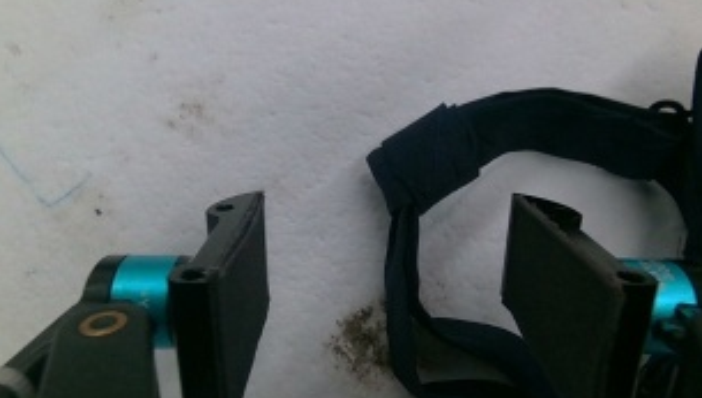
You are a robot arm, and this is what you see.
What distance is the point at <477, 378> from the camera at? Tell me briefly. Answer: It's roughly 11.7cm from the lens.
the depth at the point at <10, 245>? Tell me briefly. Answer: Around 12.4cm.
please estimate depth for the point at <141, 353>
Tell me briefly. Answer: Depth: 5.9cm.
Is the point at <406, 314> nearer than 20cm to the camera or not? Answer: yes
